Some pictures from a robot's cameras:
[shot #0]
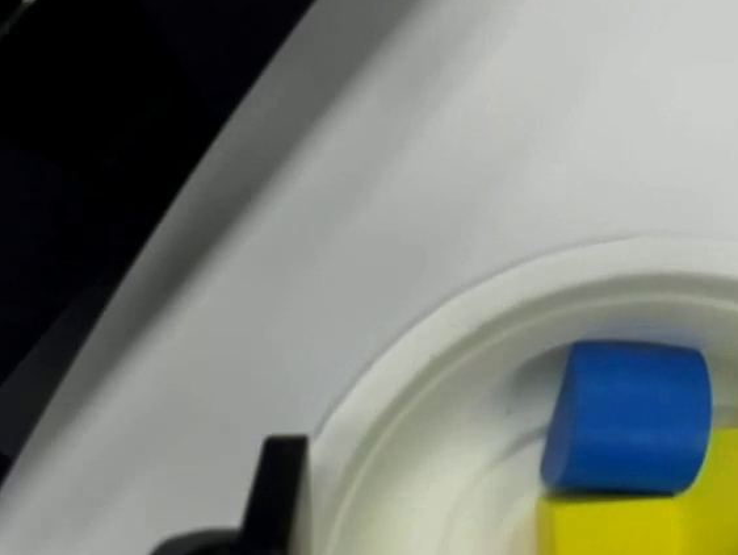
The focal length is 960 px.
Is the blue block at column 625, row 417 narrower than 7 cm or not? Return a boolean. True
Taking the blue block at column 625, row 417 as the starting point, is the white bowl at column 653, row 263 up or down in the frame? Up
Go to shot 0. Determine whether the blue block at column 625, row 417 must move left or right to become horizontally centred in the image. Left
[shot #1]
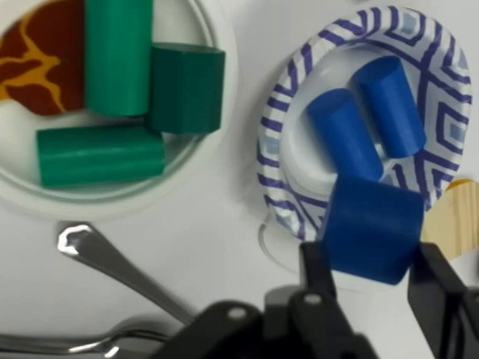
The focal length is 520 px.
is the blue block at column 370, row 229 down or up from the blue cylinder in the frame Down
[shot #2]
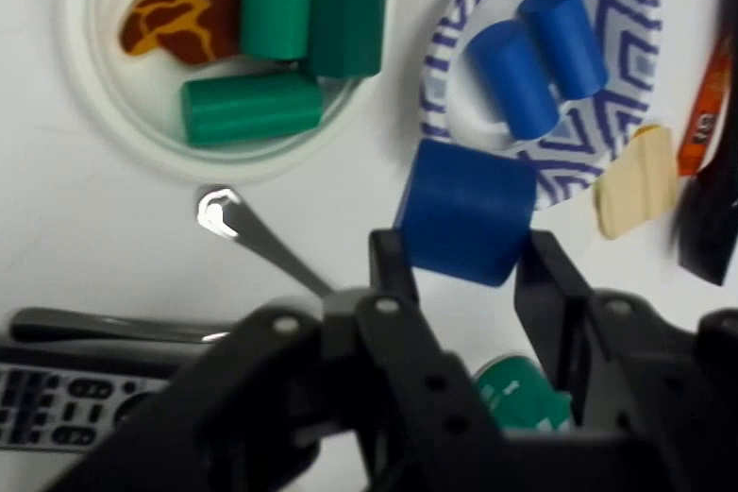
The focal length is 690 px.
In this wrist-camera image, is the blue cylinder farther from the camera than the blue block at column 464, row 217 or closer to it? Farther
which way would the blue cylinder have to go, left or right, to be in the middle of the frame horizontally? Left
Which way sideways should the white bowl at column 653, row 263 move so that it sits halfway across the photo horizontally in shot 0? Left
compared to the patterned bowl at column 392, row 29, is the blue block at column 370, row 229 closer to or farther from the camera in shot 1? Closer
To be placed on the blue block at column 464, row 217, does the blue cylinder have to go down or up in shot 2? Down
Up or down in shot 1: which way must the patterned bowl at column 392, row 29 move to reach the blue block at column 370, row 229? Down
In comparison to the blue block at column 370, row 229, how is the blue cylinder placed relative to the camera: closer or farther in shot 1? Farther
